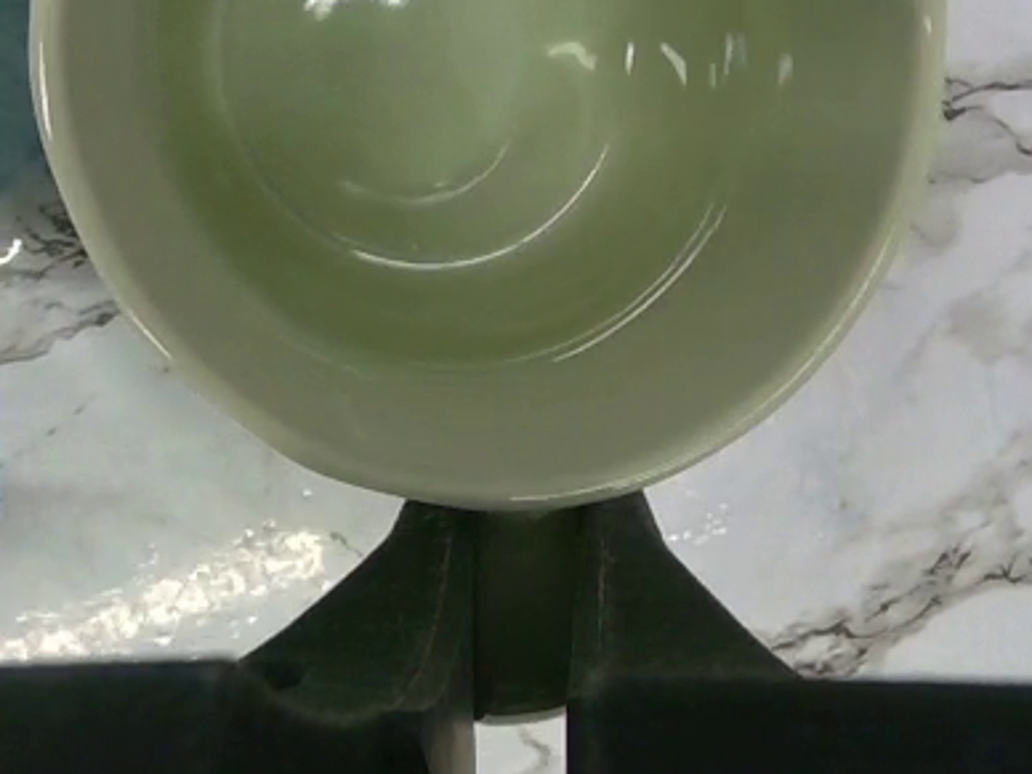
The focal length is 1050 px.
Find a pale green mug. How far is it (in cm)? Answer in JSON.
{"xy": [488, 54], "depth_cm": 15.1}
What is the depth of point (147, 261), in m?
0.096
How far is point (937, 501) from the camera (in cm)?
21.8
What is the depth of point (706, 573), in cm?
21.2
